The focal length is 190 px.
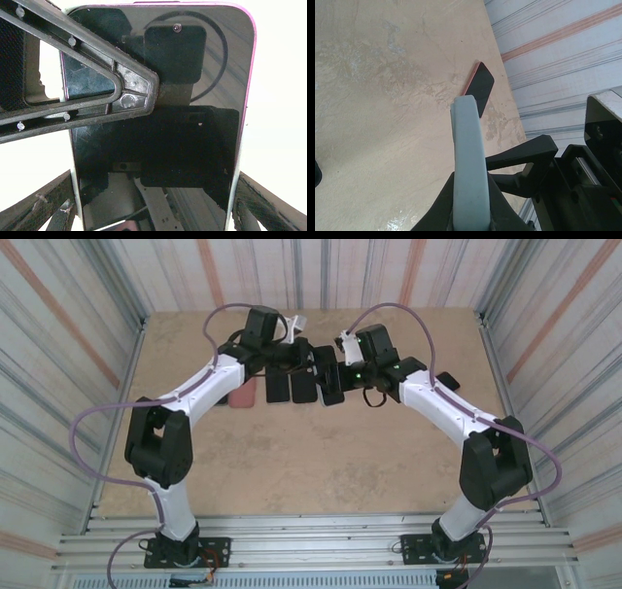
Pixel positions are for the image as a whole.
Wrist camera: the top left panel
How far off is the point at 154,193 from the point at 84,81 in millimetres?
56

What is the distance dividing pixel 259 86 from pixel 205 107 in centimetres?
21.4

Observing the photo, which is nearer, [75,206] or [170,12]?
[170,12]

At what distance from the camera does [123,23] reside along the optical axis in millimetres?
68

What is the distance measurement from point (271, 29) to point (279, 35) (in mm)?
14

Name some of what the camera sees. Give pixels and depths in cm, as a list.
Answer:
- phone (192, 144): 7.9 cm

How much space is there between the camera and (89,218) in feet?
0.29

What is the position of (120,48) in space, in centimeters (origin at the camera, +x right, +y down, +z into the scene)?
(-1.2, -2.4, 7.0)

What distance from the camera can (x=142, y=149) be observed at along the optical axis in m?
0.08

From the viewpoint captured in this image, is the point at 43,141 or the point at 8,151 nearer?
the point at 43,141

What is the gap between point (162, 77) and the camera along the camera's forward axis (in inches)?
2.88

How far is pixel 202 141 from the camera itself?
0.257 ft

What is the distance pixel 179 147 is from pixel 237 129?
2.4 centimetres

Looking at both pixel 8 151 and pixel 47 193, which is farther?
pixel 8 151

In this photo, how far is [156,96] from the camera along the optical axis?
0.241 ft

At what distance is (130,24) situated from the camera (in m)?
0.07

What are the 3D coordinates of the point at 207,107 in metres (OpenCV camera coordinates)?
(0.022, -0.003, 0.075)

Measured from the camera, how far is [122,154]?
0.264ft
